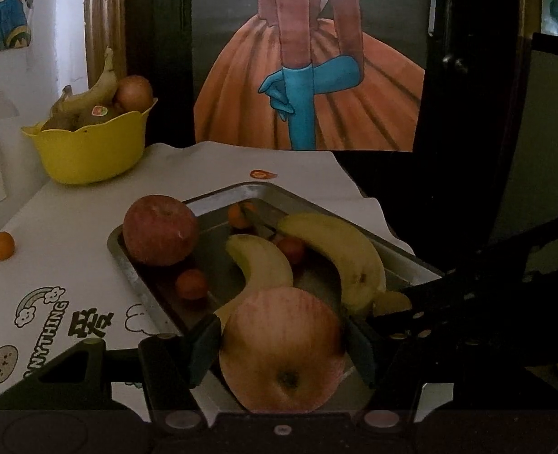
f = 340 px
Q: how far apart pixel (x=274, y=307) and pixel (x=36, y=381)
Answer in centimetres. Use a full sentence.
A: The distance from pixel (x=274, y=307) to pixel (x=36, y=381) is 9.7 cm.
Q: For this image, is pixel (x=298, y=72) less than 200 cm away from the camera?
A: Yes
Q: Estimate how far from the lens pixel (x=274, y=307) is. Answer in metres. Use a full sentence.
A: Measured from the camera, pixel (x=274, y=307) is 0.139 m away.
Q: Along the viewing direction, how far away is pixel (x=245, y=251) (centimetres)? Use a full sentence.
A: The camera sees pixel (x=245, y=251) at a depth of 27.1 cm.
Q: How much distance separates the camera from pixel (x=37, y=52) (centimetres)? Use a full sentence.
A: Pixel (x=37, y=52) sits 41.1 cm from the camera.
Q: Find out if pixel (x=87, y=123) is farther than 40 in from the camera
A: No
